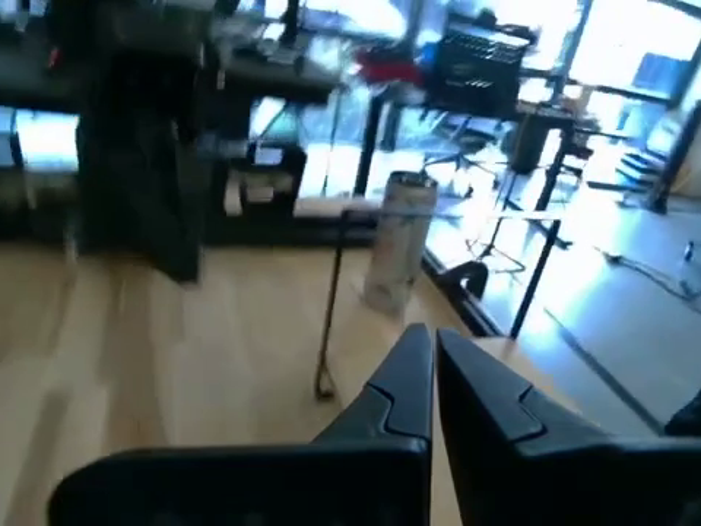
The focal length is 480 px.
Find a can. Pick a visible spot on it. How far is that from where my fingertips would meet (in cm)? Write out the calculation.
Where the fingertips would meet: at (444, 345), depth ≈ 10.9 cm
Can: at (411, 196), depth ≈ 48.6 cm
Ahead = object depth - fingertip depth = 48.6 - 10.9 = 37.7 cm
Right of the fingertips ≈ 0.2 cm
Down from the fingertips ≈ -8.8 cm
Straight-line distance = √(ahead² + right² + down²) = √(37.7² + 0.2² + (-8.8)²) = 38.7 cm
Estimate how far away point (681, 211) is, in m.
4.585
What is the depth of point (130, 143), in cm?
26.5
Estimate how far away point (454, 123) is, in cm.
367.2
